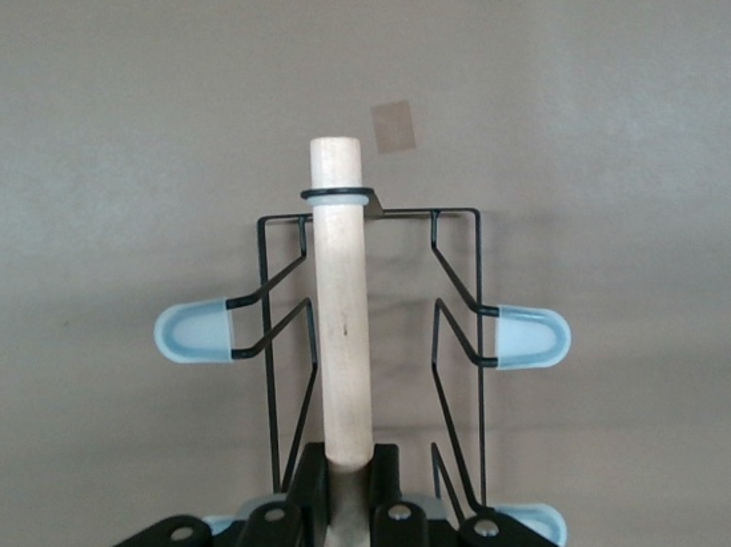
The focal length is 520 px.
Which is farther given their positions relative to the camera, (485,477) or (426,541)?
(485,477)

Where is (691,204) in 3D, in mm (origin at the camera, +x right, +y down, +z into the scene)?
(202, -43, 311)

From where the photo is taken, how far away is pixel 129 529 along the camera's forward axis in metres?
0.36

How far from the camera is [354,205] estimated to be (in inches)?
5.42

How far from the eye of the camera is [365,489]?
0.15 metres

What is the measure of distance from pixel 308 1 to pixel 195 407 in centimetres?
27.0

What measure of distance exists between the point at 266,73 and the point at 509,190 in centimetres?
16.7

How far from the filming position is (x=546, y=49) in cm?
30.9

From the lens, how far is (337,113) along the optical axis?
32.2 centimetres

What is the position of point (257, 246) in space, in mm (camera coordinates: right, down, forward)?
(-69, -17, 334)

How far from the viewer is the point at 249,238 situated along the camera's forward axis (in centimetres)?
33.4

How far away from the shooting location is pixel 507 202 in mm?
320

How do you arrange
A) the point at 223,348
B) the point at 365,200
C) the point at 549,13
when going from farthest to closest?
1. the point at 549,13
2. the point at 223,348
3. the point at 365,200

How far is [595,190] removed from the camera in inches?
12.41

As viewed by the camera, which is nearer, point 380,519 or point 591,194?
point 380,519

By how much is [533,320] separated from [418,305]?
17.0cm

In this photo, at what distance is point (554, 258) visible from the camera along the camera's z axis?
321 millimetres

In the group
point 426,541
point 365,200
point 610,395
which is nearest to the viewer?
point 426,541

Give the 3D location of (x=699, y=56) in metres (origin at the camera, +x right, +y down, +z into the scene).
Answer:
(0.202, -0.131, 0.303)

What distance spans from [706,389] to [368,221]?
0.798 feet

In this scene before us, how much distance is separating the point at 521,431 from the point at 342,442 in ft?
0.74

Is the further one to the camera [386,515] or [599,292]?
[599,292]

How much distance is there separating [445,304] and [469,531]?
226 millimetres
